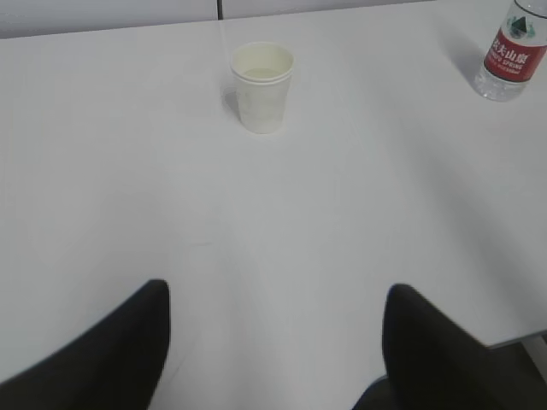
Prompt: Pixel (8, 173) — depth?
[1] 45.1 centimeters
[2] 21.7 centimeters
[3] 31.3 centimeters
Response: 1

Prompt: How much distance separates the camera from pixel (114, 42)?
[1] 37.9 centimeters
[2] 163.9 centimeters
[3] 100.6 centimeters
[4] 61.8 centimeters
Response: 4

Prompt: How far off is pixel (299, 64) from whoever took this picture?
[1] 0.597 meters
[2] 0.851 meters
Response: 1

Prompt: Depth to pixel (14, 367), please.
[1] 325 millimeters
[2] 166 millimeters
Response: 1

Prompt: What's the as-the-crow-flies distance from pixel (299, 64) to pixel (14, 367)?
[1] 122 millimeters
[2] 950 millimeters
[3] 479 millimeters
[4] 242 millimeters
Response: 3

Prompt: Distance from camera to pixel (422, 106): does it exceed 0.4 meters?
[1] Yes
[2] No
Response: 1

